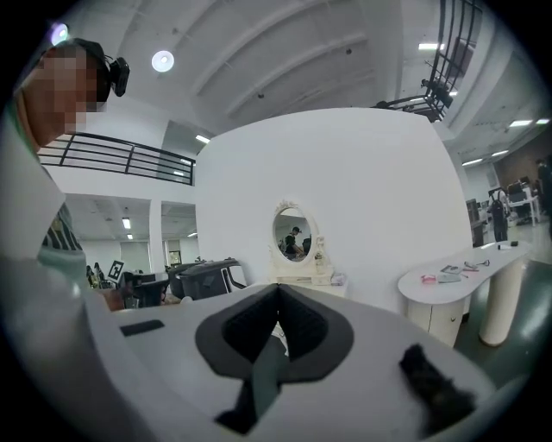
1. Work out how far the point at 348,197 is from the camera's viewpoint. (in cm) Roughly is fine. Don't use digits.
One hundred three centimetres
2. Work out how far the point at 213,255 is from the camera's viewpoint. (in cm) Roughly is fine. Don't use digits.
Two hundred nineteen centimetres
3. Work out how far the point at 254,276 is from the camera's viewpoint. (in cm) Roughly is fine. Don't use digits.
One hundred sixty-two centimetres
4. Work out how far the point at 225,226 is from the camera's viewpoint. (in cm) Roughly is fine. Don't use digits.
One hundred ninety-seven centimetres
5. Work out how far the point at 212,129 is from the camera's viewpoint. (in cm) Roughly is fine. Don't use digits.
Three hundred fifty-three centimetres
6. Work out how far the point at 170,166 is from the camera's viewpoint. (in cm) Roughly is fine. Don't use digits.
Two hundred forty-seven centimetres
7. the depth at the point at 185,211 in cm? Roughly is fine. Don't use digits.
Three hundred sixteen centimetres
